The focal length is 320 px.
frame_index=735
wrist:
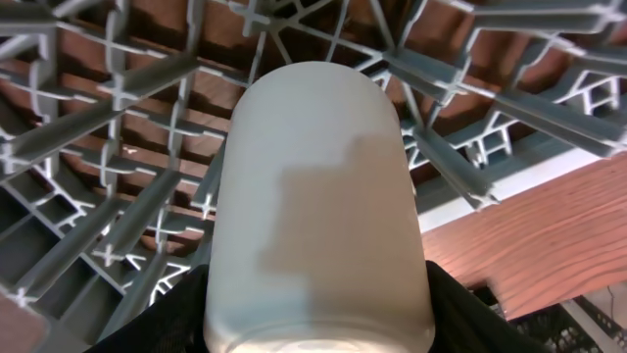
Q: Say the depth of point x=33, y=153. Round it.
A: about 10cm
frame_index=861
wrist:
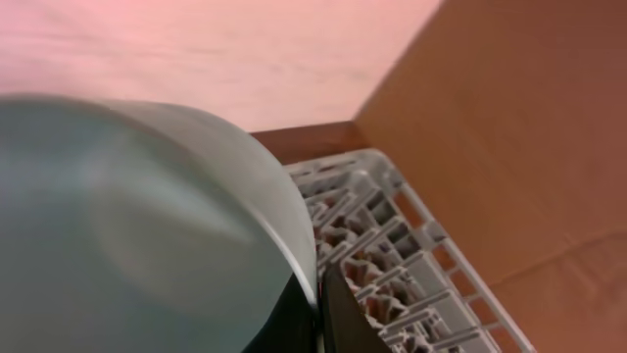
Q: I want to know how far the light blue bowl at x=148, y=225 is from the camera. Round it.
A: about 13cm
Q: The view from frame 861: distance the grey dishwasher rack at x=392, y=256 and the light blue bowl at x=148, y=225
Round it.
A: about 41cm
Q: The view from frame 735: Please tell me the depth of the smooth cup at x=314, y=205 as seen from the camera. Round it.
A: about 8cm
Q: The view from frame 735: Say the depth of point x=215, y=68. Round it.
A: about 18cm
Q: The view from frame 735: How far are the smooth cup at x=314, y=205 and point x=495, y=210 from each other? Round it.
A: about 24cm
